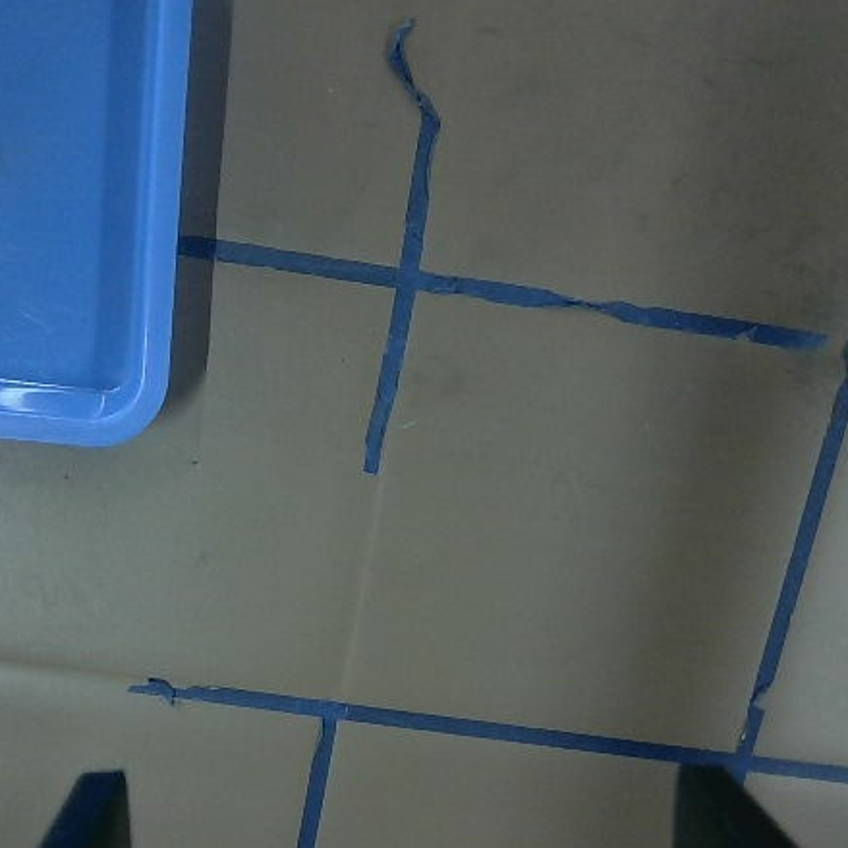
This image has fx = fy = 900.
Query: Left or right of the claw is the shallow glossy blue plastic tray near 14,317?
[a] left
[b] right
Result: [a] left
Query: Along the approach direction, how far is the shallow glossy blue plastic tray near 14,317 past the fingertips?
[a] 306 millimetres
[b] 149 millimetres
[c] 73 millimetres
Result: [a] 306 millimetres
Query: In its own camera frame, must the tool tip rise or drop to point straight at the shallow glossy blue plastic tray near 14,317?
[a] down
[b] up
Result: [b] up
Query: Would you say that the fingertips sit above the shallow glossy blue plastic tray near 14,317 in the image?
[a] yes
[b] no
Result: [b] no
